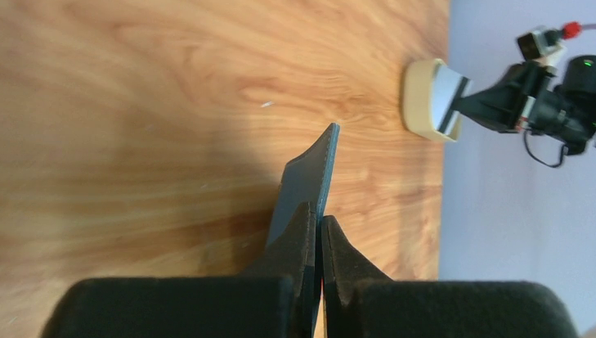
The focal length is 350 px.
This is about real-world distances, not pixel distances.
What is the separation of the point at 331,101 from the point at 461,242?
57.8cm

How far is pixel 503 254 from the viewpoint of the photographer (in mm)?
706

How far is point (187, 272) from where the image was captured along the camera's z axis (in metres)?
0.215

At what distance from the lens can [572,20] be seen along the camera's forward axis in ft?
2.045

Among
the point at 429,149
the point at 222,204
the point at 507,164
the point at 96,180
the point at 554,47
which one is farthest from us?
the point at 507,164

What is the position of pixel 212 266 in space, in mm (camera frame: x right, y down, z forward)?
(-55, 63, 230)

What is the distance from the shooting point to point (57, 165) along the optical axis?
0.523 ft

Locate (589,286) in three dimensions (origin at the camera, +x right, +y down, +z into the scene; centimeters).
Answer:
(55.2, 22.1, 61.7)

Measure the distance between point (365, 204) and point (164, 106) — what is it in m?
0.272

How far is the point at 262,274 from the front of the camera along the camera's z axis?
0.083 m

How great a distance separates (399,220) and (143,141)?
39.8 centimetres

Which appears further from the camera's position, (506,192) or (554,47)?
(506,192)

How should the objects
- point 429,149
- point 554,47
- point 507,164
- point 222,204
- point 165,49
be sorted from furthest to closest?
1. point 507,164
2. point 429,149
3. point 554,47
4. point 222,204
5. point 165,49

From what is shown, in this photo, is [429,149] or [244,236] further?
[429,149]

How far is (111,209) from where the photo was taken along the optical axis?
0.586 ft

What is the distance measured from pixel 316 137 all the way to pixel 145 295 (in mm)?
291

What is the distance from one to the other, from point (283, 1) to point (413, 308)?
28.4 centimetres

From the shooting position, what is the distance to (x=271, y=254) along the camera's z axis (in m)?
0.097

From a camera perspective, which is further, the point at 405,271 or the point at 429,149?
the point at 429,149

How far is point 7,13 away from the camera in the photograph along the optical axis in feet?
0.476

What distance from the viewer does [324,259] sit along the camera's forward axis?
9.4 cm

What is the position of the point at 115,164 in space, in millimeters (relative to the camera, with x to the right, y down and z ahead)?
(-89, -2, 179)
